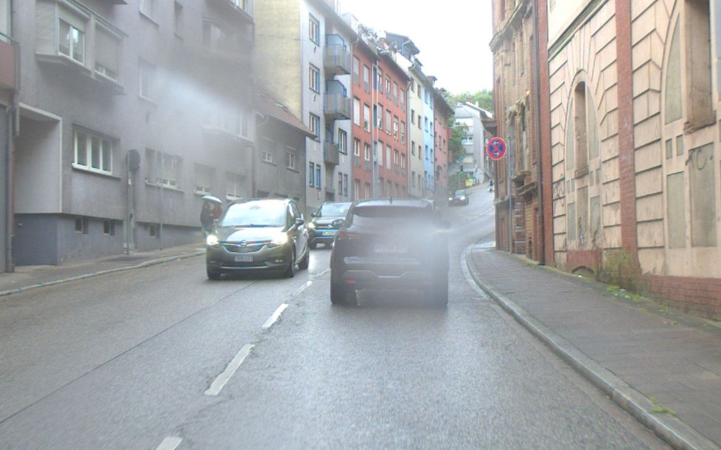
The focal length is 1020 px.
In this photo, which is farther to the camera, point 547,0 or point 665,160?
point 547,0

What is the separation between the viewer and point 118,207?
104 feet

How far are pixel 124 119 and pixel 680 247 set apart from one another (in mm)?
22525

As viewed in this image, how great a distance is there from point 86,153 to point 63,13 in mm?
5050

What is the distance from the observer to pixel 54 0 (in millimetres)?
26203

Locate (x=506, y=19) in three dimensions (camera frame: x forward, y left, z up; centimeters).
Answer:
(2951, -426, 571)

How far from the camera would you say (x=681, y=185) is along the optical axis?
13463mm

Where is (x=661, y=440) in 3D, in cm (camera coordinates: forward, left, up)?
(670, -199, -136)

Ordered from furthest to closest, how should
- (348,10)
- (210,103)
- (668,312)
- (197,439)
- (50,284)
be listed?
(348,10) > (210,103) > (50,284) > (668,312) > (197,439)

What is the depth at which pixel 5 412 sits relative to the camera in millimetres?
7719

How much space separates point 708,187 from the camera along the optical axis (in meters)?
12.4

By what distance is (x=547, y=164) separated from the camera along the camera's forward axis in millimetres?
23125

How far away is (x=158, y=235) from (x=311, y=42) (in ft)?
82.3

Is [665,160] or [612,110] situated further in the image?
[612,110]

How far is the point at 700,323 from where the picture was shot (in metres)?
11.4

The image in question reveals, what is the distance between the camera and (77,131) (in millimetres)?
29315

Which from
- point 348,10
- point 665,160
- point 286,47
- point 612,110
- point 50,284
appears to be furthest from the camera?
point 348,10

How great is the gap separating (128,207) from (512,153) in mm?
12560

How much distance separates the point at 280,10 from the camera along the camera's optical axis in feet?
188

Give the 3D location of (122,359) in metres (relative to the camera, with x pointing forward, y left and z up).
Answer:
(10.22, 2.38, -1.28)

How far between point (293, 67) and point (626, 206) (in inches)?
1670

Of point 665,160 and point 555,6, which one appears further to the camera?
point 555,6

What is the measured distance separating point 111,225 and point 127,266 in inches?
184
